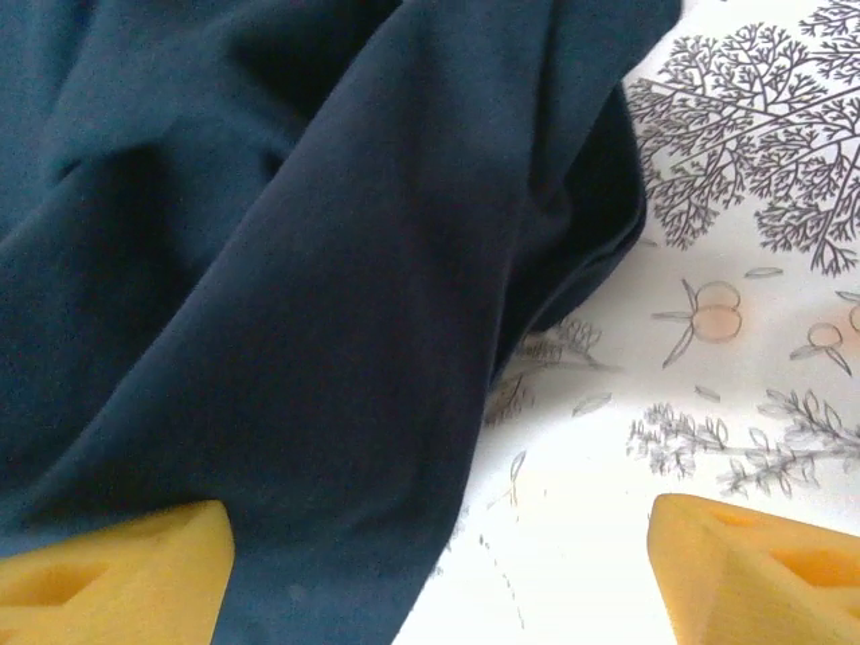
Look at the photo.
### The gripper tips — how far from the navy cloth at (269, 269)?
5.3 centimetres.

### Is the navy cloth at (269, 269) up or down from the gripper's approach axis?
Up.

